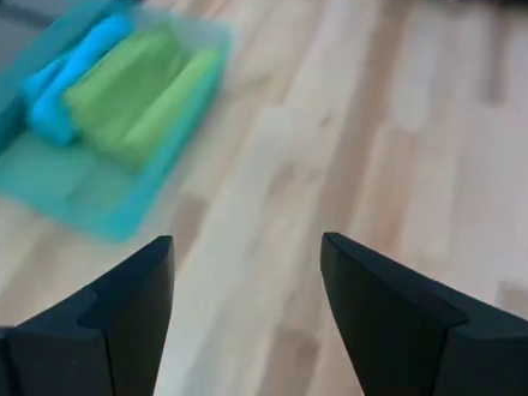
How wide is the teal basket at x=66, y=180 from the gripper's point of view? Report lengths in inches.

approx. 7.9 in

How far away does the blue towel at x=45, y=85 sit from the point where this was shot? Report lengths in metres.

approx. 0.393 m

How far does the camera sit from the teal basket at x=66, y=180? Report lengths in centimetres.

approx. 38.7 cm

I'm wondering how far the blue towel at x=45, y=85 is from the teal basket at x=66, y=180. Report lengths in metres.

approx. 0.100 m

